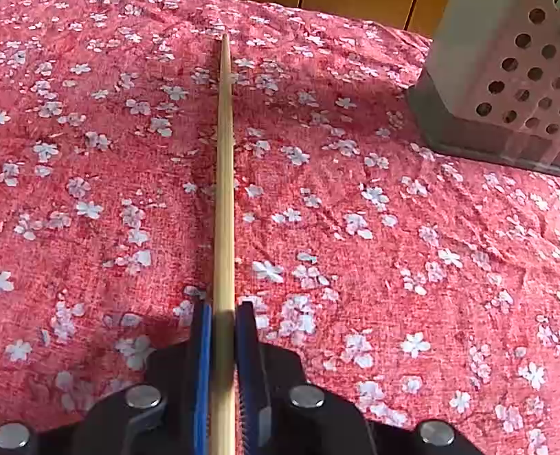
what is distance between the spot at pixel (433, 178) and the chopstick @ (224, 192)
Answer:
About 0.103 m.
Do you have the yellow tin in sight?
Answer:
No.
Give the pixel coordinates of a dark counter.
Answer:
I don't see the dark counter anywhere in the frame.
